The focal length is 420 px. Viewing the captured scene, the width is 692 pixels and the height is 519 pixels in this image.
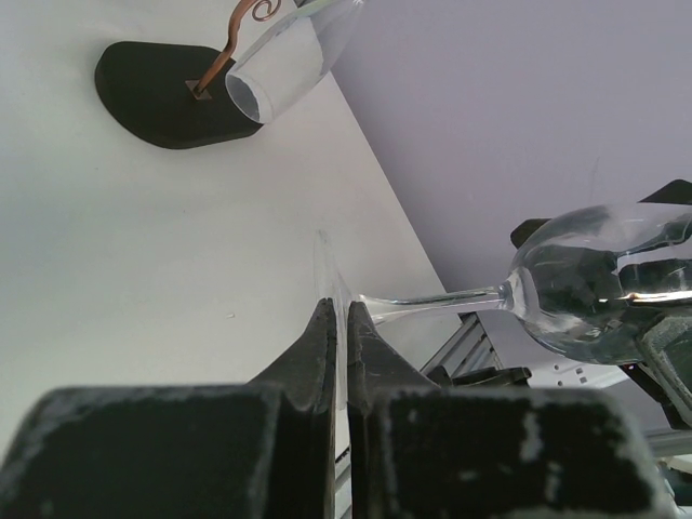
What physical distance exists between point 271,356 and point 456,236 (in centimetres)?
48.4

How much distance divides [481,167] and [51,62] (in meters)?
0.621

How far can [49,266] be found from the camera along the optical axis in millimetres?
308

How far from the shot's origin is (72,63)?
0.393 meters

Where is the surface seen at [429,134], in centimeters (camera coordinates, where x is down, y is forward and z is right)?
(-23.2, 77.6, 14.9)

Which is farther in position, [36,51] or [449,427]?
[36,51]

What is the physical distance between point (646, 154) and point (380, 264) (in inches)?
16.66

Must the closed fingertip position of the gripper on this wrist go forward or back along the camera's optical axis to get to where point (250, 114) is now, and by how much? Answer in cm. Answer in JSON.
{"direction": "forward", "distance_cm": 19.7}

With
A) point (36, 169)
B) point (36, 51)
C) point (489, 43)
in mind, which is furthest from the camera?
point (489, 43)

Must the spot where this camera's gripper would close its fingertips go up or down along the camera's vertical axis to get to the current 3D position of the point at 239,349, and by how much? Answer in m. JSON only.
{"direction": "down", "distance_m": 0.066}

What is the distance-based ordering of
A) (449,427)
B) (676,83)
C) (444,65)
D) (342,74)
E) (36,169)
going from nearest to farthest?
1. (449,427)
2. (36,169)
3. (676,83)
4. (444,65)
5. (342,74)

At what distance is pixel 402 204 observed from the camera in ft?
2.730

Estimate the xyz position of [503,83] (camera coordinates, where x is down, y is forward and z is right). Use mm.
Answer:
(-292, 692, 255)

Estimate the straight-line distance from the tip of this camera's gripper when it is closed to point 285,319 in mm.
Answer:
318

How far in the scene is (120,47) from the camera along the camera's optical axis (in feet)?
1.386

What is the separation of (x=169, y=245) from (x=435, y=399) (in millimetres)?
395

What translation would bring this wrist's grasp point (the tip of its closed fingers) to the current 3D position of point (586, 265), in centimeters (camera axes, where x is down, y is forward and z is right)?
(-1.6, 2.7, 10.3)

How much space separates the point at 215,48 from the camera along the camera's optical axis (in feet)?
1.863

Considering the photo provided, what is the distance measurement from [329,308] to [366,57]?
2.575ft

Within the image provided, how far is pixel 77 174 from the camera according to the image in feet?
1.154

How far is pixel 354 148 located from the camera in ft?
2.421

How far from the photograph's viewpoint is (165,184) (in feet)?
1.360

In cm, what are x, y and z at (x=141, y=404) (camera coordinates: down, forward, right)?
(1.2, 3.4, -1.7)

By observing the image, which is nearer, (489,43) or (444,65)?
(489,43)

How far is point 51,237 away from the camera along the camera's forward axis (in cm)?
31.7

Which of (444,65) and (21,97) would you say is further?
(444,65)

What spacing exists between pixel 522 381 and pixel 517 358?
0.352 metres
